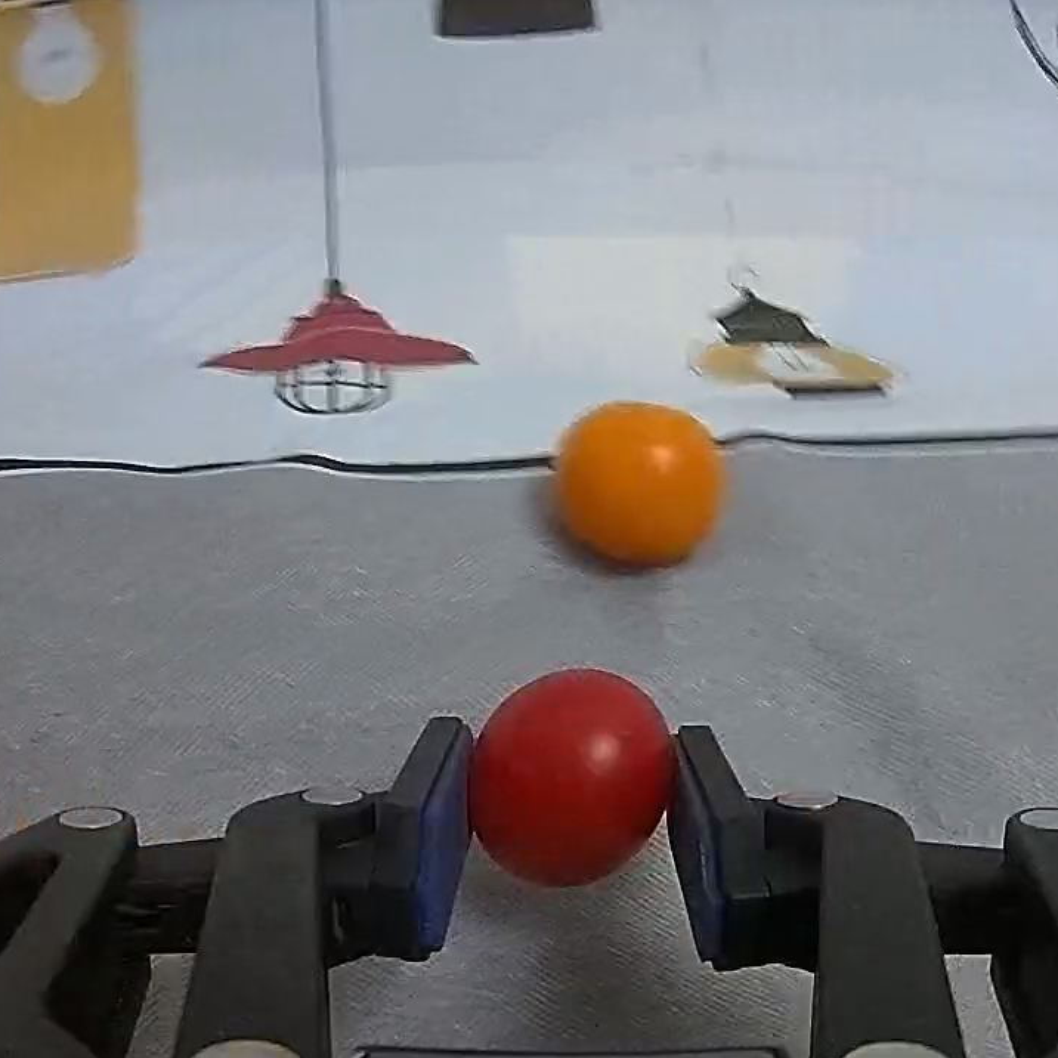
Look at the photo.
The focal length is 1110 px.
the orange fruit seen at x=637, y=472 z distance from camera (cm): 23
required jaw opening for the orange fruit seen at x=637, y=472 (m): 0.04
